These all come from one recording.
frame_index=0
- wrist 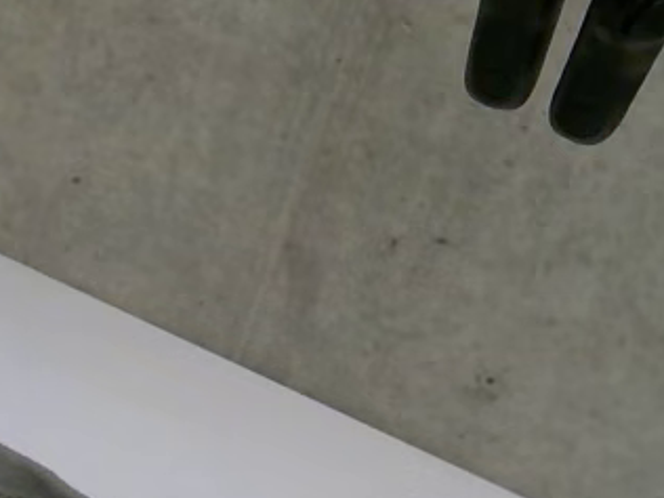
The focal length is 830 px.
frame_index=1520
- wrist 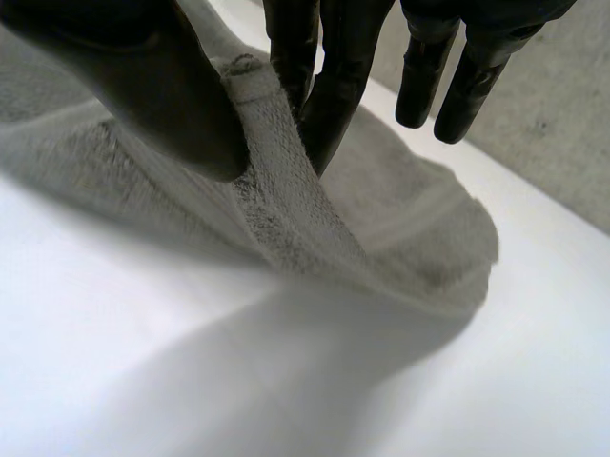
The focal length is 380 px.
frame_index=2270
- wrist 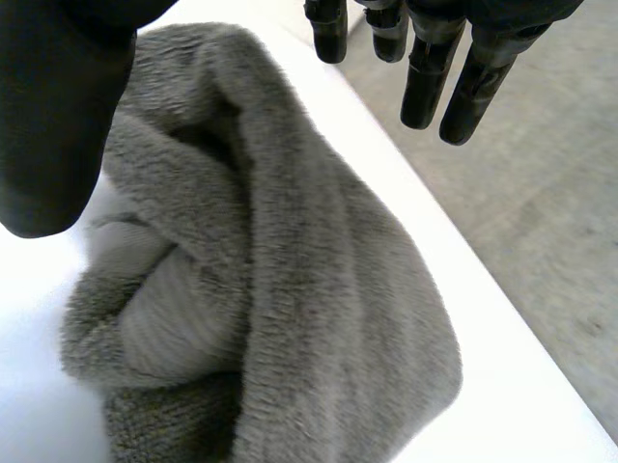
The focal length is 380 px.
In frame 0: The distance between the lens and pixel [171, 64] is 74 centimeters.
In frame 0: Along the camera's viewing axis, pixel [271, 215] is 72 centimeters out.
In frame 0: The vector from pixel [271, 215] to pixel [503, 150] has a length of 20 centimeters.
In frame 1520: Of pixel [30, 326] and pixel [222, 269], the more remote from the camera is pixel [222, 269].
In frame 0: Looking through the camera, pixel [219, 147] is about 73 centimeters away.
